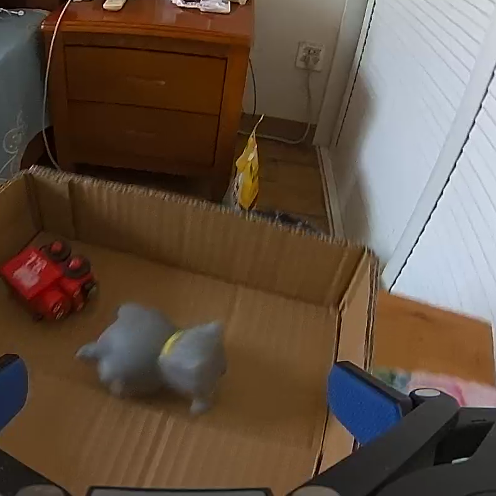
Q1. How far are the box near (291, 294) and the red toy near (54, 280) from each other (cm)? Number only.
A1. 16.3

Q2. Can I get the width of the red toy near (54, 280) (cm)? Number only.
A2. 4.6

